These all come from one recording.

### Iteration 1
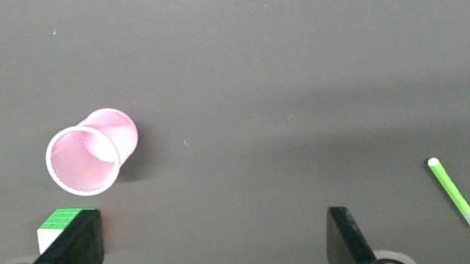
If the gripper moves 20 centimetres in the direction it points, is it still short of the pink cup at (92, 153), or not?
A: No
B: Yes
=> B

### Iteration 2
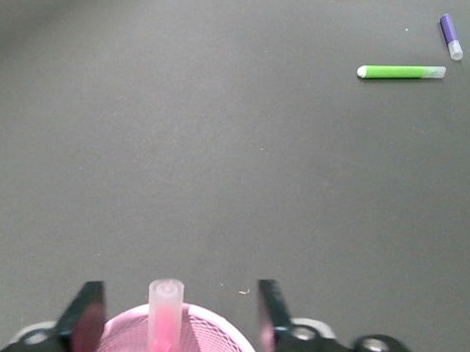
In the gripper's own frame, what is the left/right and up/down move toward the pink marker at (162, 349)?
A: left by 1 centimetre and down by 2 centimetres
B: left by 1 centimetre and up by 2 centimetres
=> A
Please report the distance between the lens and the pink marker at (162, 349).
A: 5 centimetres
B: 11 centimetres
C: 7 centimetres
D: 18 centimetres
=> D
